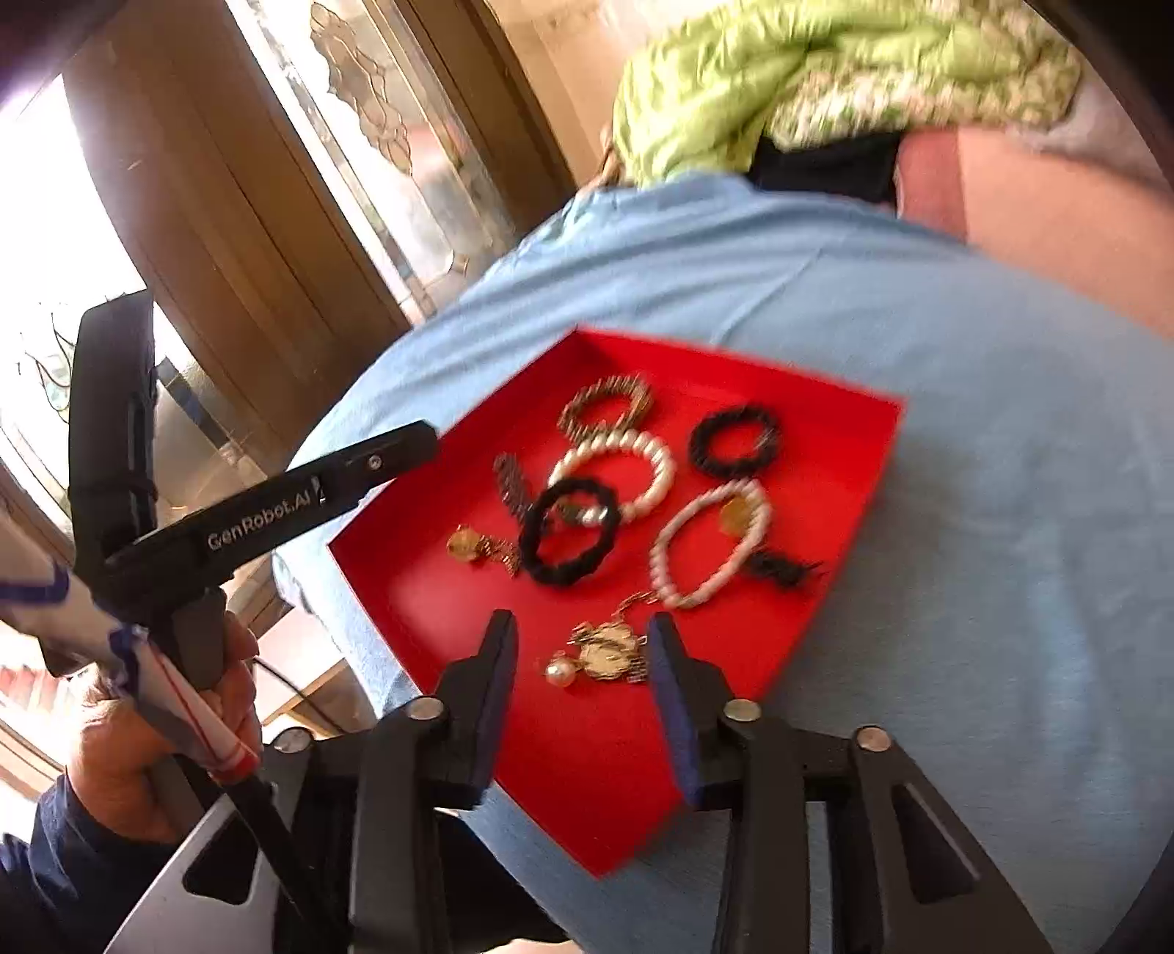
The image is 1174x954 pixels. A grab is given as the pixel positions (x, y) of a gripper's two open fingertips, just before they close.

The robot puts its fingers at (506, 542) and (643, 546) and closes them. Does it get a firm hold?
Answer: Yes

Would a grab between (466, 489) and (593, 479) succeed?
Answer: No

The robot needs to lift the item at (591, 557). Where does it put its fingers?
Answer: [[503, 574], [643, 498]]

